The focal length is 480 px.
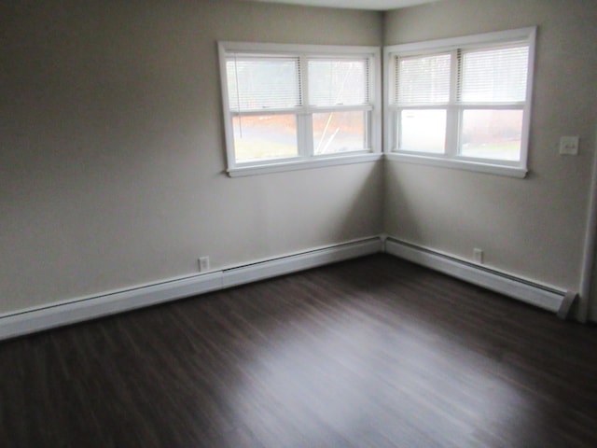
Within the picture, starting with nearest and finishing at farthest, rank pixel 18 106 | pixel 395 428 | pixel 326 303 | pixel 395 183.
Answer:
pixel 395 428 < pixel 18 106 < pixel 326 303 < pixel 395 183

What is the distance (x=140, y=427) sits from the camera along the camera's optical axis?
2.48 meters

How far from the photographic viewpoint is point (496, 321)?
347 cm

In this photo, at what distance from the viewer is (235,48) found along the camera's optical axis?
3898 millimetres

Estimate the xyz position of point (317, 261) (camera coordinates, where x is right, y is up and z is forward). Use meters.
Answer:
(0.19, -0.37, 4.70)

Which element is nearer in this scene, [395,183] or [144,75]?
[144,75]

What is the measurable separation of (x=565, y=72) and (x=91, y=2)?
130 inches

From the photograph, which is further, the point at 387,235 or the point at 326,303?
the point at 387,235

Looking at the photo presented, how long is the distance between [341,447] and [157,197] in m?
2.42

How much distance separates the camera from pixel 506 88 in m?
3.68

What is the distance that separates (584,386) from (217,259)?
111 inches

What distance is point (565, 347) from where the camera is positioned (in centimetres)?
308

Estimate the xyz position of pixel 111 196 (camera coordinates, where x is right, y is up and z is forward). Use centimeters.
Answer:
(-143, 21, 364)

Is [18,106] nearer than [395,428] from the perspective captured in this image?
No

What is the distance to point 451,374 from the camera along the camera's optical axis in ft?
9.29

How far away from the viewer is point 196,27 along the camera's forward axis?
373 centimetres

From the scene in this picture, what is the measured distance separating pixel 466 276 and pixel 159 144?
9.26 feet

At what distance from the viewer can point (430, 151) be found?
451 cm

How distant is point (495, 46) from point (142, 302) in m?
3.45

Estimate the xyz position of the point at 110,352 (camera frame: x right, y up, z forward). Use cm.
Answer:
(-128, -87, 325)

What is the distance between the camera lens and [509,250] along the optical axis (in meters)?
3.83

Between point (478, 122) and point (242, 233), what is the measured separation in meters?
2.23

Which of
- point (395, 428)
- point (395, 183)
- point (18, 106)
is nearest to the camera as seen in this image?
point (395, 428)
